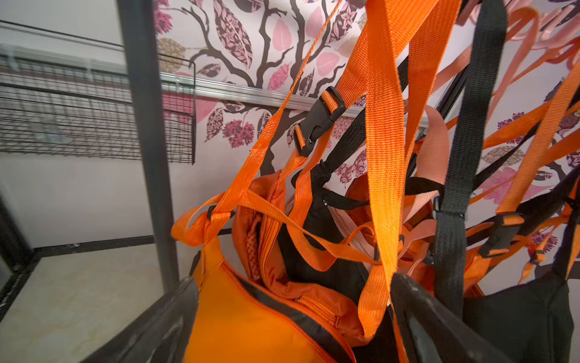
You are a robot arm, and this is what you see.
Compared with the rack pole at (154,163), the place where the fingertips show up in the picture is lower.
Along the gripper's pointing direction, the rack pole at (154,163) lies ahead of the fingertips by 3.0 inches.
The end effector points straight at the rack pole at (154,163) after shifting 4.1 inches left and 1.0 inches up.
